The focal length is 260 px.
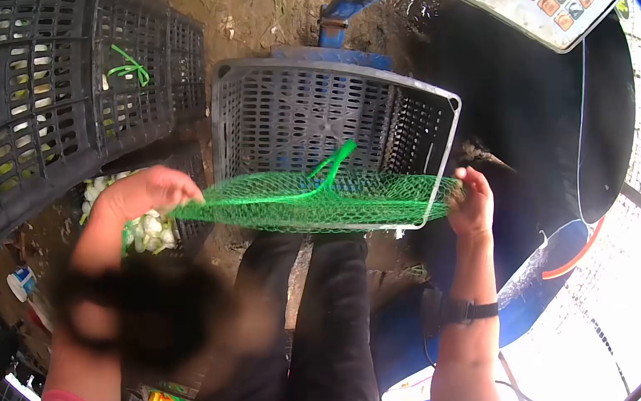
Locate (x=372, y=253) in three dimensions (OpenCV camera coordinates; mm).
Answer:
(201, 202, 964)

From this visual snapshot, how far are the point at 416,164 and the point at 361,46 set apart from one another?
1.204 feet

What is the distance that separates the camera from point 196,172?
2.334 feet

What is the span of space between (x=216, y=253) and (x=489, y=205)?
0.837 metres

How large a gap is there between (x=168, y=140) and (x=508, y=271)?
914 millimetres

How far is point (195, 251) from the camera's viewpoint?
0.638 m

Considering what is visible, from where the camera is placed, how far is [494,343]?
25.3 cm

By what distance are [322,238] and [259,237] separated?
0.646ft

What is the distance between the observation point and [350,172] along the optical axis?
2.210 feet

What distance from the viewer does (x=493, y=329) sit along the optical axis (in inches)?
10.40

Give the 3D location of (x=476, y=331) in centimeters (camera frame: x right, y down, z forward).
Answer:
(21.4, 17.0, 26.7)

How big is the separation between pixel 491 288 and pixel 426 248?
69.1 centimetres

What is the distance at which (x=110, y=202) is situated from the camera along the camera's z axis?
0.245 meters

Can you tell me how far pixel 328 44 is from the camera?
0.558 m

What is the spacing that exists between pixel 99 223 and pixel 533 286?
1.301m

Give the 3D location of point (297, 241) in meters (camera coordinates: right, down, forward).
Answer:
(-0.073, 0.130, 0.814)

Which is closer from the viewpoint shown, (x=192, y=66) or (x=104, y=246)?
(x=104, y=246)

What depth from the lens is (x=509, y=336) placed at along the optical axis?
847mm

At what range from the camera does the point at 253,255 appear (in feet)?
2.298
